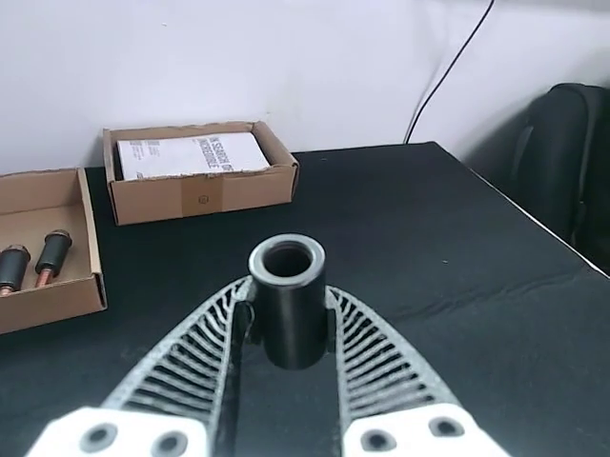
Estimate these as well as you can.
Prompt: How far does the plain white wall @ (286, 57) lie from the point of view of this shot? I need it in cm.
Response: 51.7 cm

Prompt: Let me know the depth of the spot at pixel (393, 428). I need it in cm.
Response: 7.7 cm

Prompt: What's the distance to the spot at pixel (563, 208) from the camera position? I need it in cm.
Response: 67.1 cm

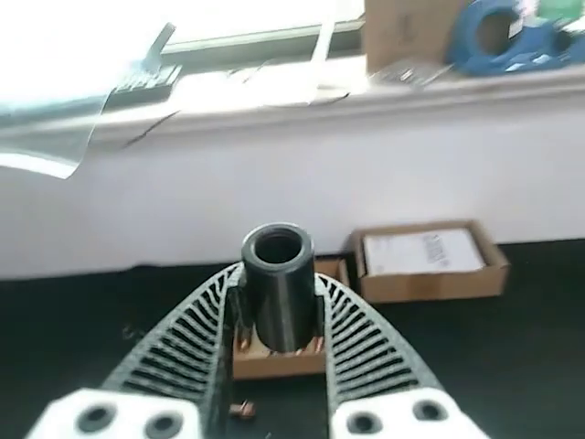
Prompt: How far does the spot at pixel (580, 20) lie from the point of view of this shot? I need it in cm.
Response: 46.0 cm

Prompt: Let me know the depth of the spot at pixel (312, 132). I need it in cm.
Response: 55.8 cm

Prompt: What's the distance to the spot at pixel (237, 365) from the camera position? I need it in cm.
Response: 46.8 cm

